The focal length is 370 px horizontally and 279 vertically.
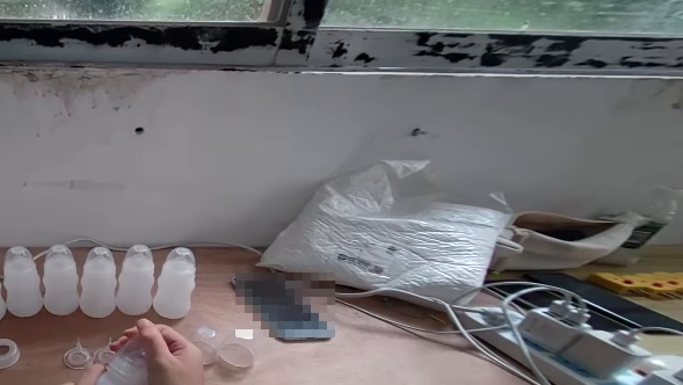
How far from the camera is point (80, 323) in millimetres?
402

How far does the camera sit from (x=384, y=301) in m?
0.721

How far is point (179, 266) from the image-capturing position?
1.510ft

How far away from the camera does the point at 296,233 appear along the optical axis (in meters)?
0.713

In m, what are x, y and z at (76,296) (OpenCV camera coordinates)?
(-0.302, 0.186, 0.410)

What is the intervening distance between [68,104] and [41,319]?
428mm

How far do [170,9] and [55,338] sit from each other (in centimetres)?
64.1

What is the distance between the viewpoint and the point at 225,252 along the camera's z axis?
2.370ft

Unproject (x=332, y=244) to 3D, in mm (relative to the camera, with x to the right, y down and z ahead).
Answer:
(-6, 110, 708)

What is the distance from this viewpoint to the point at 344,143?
76.4cm

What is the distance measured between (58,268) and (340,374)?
375 mm

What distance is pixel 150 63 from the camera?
0.556 m

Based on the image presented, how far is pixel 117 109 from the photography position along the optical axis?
0.519m

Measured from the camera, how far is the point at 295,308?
0.598m

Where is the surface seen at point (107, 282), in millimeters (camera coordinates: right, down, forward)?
(-253, 151, 414)
